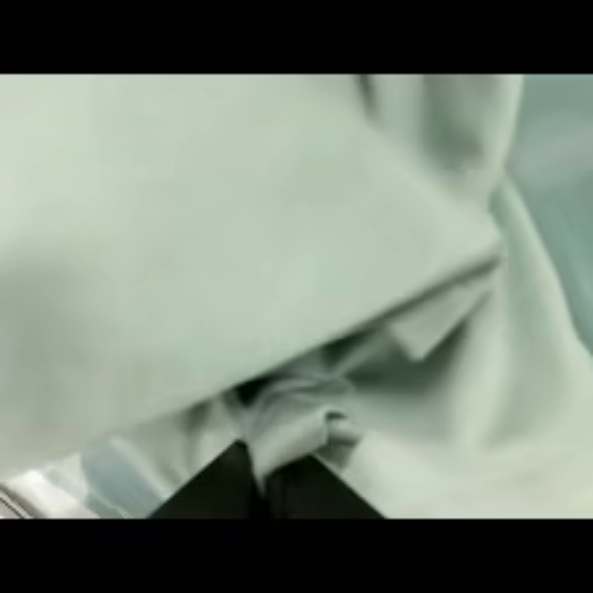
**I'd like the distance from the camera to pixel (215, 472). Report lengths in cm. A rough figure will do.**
16

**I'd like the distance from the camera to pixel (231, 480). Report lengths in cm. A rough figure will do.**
15

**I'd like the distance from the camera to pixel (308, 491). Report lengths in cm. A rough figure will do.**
15

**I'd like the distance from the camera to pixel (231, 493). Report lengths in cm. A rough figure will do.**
14

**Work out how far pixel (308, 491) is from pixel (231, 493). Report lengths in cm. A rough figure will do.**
2

